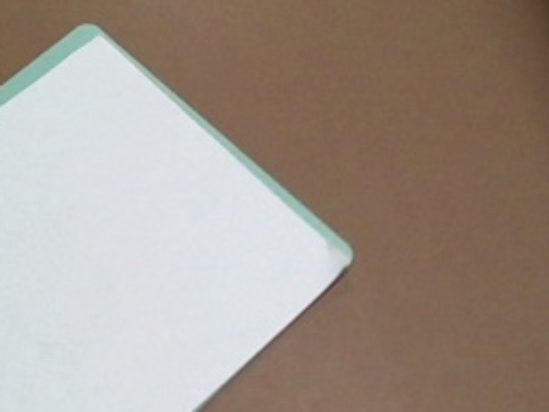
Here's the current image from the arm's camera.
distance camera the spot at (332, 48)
495mm
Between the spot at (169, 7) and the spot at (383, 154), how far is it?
163mm
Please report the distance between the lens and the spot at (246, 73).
488mm
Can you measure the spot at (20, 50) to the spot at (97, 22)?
49mm
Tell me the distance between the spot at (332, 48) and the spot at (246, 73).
53mm
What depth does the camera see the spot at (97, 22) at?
507mm
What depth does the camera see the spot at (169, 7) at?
511mm
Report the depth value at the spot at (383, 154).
461mm
